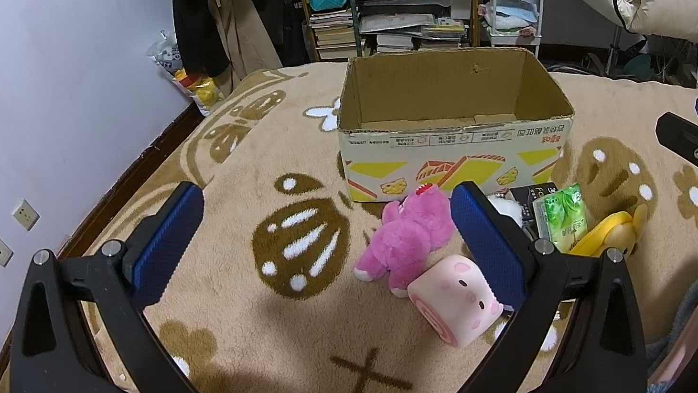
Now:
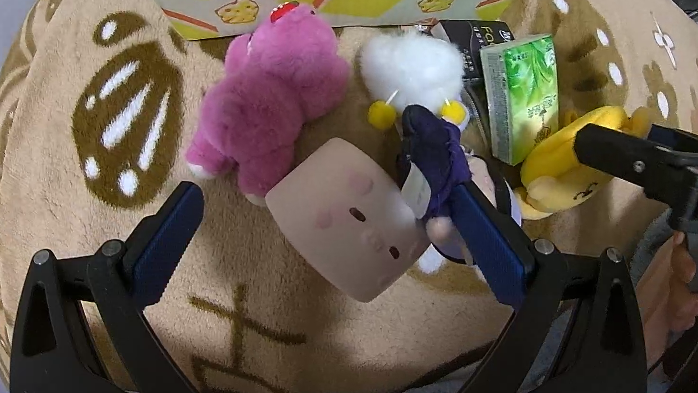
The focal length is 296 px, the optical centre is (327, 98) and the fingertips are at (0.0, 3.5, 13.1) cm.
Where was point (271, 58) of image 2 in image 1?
[416, 213]
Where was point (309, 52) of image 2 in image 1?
[437, 210]
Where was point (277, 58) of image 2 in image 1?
[420, 213]
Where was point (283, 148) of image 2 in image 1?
[419, 261]
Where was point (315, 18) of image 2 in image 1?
[440, 192]
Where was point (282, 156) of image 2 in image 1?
[418, 266]
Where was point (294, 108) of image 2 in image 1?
[427, 240]
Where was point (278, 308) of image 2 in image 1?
[399, 361]
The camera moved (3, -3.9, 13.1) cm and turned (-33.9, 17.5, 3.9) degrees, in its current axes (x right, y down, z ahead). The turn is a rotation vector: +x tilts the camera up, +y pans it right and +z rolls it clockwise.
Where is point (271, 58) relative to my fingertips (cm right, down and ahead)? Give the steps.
Match in image 1: (416, 213)
Lens distortion: too large to triangulate
Depth by eye ≈ 15.0 cm
Right of the camera = (x - centre x) * depth / focal length = (271 - 327) * 15.0 / 296 = -2.8 cm
Down from the camera = (y - centre y) * depth / focal length = (58 - 98) * 15.0 / 296 = -2.0 cm
From the fingertips = (right, down, depth) - fingertips = (-2.8, -2.0, 15.0) - (0.0, 3.5, 13.1) = (-2.8, -5.5, 1.9) cm
Is that point where the fingertips would close? no
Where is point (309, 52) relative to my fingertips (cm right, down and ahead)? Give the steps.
Match in image 1: (437, 210)
Lens distortion: too large to triangulate
Depth by eye ≈ 15.4 cm
Right of the camera = (x - centre x) * depth / focal length = (309 - 327) * 15.4 / 296 = -0.9 cm
Down from the camera = (y - centre y) * depth / focal length = (52 - 98) * 15.4 / 296 = -2.4 cm
From the fingertips = (right, down, depth) - fingertips = (-0.9, -2.4, 15.4) - (0.0, 3.5, 13.1) = (-0.9, -5.9, 2.3) cm
Is that point where the fingertips would close? no
